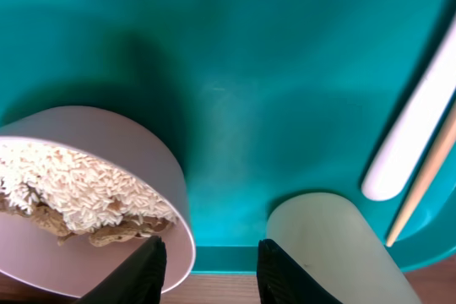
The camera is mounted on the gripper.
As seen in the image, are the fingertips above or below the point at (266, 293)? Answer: The fingertips appear above the point at (266, 293) in the image.
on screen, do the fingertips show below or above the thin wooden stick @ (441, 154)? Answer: In the 2D image, the fingertips are below the thin wooden stick @ (441, 154).
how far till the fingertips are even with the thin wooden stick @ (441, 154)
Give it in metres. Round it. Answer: Approximately 0.06 metres.
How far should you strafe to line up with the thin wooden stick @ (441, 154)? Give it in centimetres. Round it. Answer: Just about 12 centimetres right.
